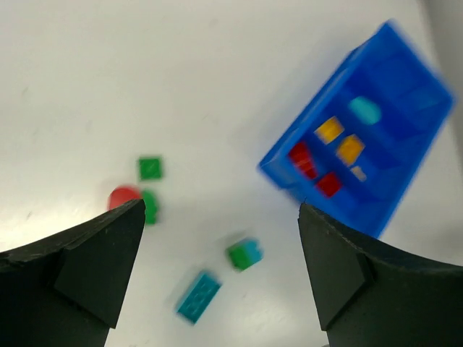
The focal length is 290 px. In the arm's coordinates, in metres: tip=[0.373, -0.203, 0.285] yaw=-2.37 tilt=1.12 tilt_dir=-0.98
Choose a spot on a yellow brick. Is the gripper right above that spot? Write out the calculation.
Yellow brick: at (331, 128)
Where the gripper would land: (160, 224)
Error right in the picture ≈ 0.275 m
Error up in the picture ≈ 0.169 m
Picture right, in the arm's axes = (cos(yaw), sin(yaw)) = (cos(-2.37), sin(-2.37)) = (-0.717, -0.697)
Picture up, in the arm's axes = (-sin(yaw), cos(yaw)) = (0.697, -0.717)
Move = error right × picture right + error up × picture up = 0.275 × (-0.717, -0.697) + 0.169 × (0.697, -0.717) = (-0.079, -0.313) m
New position = tip + move = (0.373, -0.203) + (-0.079, -0.313) = (0.294, -0.516) m
Length of the move = √((-0.079)² + (-0.313)²) = 0.323 m
Lined up (within 0.02 m)? 0.323 ≥ 0.02, so no
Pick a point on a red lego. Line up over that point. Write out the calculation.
Red lego: at (328, 184)
Where the gripper would land: (160, 224)
Error right in the picture ≈ 0.262 m
Error up in the picture ≈ 0.069 m
Picture right, in the arm's axes = (cos(yaw), sin(yaw)) = (cos(-2.37), sin(-2.37)) = (-0.717, -0.697)
Picture up, in the arm's axes = (-sin(yaw), cos(yaw)) = (0.697, -0.717)
Move = error right × picture right + error up × picture up = 0.262 × (-0.717, -0.697) + 0.069 × (0.697, -0.717) = (-0.140, -0.232) m
New position = tip + move = (0.373, -0.203) + (-0.140, -0.232) = (0.233, -0.435) m
Length of the move = √((-0.140)² + (-0.232)²) = 0.271 m
Lined up to begin with (within 0.02 m)? 0.271 ≥ 0.02, so no
